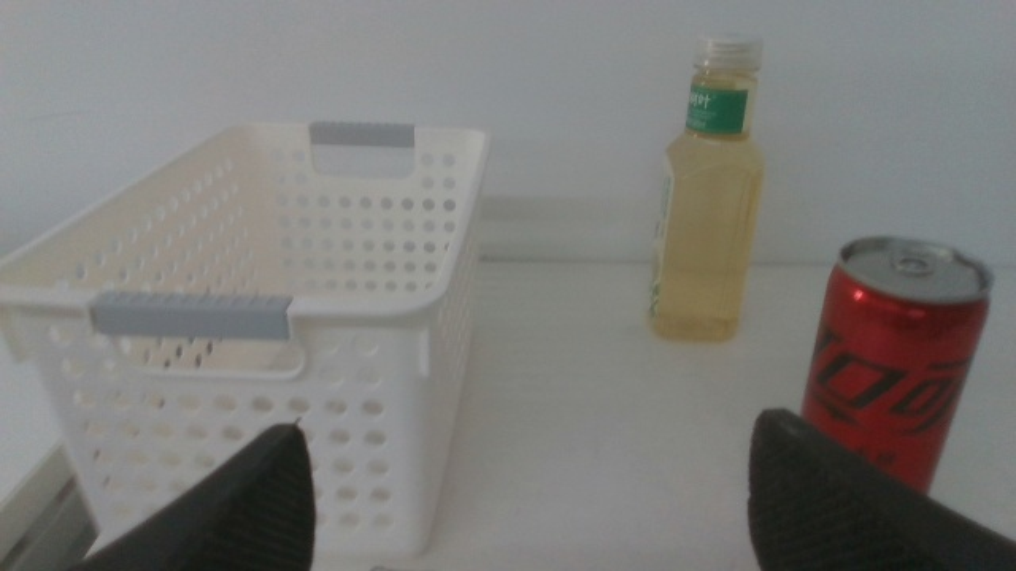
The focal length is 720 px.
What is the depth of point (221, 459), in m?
0.29
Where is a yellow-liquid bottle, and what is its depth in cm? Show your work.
Position in the image: (715, 157)
Edges: (693, 339), (730, 36)
Apparent size = √((730 - 693)² + (339 - 36)²) = 305 px
Physical size ≈ 20.7 cm
Distance from the camera = focal length × physical size / apparent size = 720 × 20.7 / 305 = 48.9 cm
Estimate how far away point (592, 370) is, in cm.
48.6
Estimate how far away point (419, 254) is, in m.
0.53
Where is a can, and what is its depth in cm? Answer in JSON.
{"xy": [905, 308], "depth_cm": 26.3}
